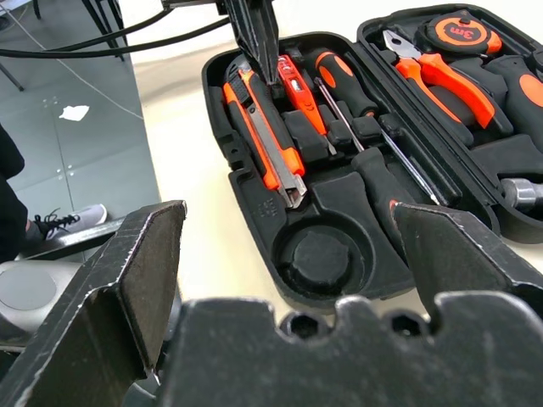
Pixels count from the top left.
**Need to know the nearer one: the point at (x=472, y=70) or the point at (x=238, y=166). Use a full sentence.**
When the point at (x=472, y=70) and the point at (x=238, y=166) are compared by distance to the camera, the closer is the point at (x=238, y=166).

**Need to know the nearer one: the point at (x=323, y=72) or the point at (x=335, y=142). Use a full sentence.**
When the point at (x=323, y=72) and the point at (x=335, y=142) are compared by distance to the camera, the closer is the point at (x=335, y=142).

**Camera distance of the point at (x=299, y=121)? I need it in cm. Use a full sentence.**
Looking through the camera, the point at (x=299, y=121) is about 25.3 cm away.

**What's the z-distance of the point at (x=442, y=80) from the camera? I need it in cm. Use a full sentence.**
From the lens, the point at (x=442, y=80) is about 27.0 cm away.

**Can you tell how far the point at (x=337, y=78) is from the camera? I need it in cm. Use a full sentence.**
The camera is separated from the point at (x=337, y=78) by 27.9 cm.

